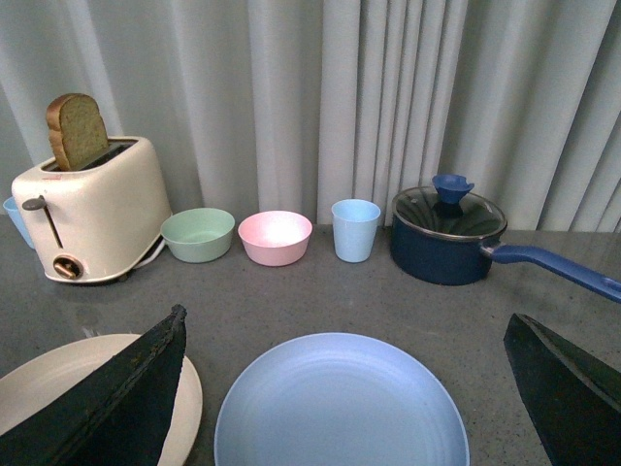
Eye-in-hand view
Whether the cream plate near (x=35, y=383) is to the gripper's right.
no

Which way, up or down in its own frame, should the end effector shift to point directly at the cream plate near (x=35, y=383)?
Move down.

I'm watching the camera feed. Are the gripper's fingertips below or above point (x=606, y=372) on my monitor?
The gripper's fingertips appear above point (x=606, y=372) in the picture.

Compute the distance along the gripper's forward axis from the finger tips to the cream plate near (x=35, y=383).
Something like 0.186 m.

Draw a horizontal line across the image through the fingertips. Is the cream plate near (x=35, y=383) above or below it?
In the image, the cream plate near (x=35, y=383) is below the fingertips.

